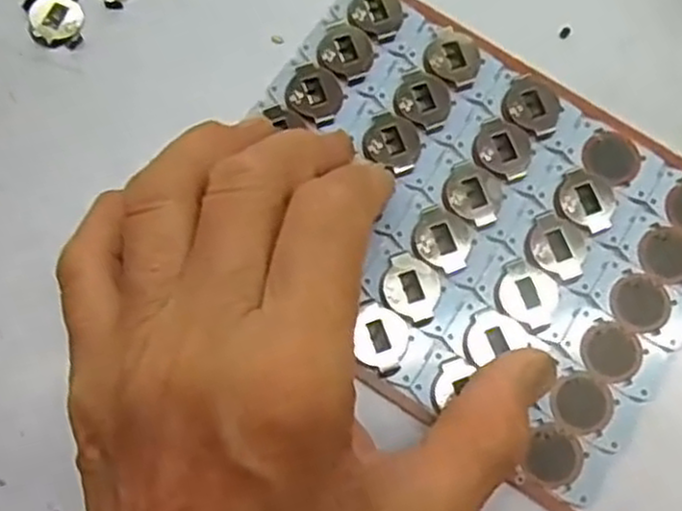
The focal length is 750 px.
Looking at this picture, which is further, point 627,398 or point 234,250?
point 627,398

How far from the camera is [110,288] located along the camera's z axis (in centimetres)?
19.6

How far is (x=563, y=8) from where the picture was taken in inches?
10.10

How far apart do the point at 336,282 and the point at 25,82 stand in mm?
138

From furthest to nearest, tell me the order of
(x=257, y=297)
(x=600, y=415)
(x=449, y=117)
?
(x=449, y=117), (x=600, y=415), (x=257, y=297)

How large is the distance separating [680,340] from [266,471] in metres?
0.139

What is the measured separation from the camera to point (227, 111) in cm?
23.9

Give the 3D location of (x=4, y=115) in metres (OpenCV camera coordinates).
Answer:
(-0.109, -0.045, 0.240)

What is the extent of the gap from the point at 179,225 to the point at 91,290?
33 mm

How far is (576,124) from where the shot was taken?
24.4 centimetres

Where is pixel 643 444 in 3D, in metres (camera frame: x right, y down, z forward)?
(0.088, 0.055, 0.220)

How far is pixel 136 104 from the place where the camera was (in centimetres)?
24.1

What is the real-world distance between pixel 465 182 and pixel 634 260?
5.8 centimetres

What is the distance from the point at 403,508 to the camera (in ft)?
0.582

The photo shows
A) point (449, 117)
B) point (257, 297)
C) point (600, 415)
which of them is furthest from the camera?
point (449, 117)

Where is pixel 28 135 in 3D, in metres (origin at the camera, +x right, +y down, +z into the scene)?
(-0.101, -0.039, 0.238)

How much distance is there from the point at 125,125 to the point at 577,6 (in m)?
0.157

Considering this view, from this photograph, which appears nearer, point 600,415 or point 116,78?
point 600,415

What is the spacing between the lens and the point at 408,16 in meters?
0.251

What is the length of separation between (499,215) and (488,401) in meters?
0.064

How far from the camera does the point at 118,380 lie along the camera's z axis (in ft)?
0.583

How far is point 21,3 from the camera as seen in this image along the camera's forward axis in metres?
0.245

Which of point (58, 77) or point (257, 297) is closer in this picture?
point (257, 297)
